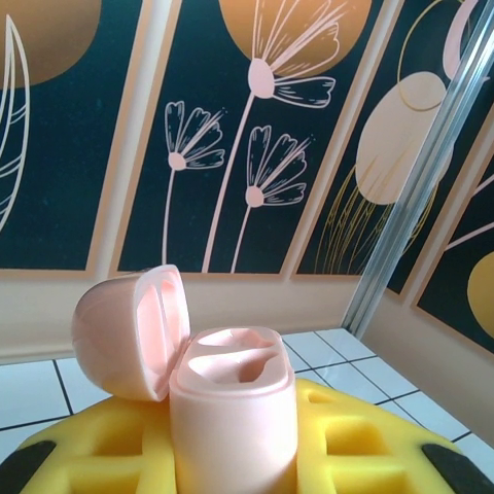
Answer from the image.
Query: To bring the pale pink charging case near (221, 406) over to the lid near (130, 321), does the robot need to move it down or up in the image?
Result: up
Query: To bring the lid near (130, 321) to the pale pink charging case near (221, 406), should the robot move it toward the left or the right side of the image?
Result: right
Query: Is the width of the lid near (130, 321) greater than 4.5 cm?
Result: nope
